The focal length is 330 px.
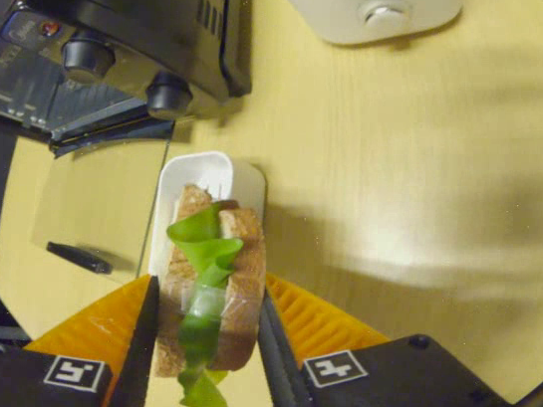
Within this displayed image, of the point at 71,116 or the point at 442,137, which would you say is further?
the point at 71,116

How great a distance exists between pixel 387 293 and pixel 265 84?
0.213m

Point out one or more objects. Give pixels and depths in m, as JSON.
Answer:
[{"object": "ruffled green lettuce leaf", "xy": [205, 285], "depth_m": 0.116}, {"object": "small white rectangular tray", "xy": [197, 170], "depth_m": 0.213}, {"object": "pale wood-grain counter", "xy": [444, 135], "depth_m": 0.189}]

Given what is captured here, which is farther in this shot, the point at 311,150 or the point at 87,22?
the point at 311,150

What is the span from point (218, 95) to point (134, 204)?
17.9 cm

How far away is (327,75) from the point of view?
0.237 meters

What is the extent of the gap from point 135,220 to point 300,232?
0.187m

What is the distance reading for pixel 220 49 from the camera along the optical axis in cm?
21.7

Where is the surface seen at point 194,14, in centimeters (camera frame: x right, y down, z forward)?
(-4.8, -15.3, 18.6)

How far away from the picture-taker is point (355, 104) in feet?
0.735

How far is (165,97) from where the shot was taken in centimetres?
18.8

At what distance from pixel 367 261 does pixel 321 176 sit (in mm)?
75

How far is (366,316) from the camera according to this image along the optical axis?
0.193 meters

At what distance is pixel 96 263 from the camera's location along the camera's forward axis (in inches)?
10.61

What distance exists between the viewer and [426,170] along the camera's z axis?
19.3 cm

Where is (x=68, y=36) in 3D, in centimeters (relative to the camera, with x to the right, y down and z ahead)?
(-10.2, -9.7, 11.8)

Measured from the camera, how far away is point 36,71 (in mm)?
309

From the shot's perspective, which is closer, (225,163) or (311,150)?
(225,163)
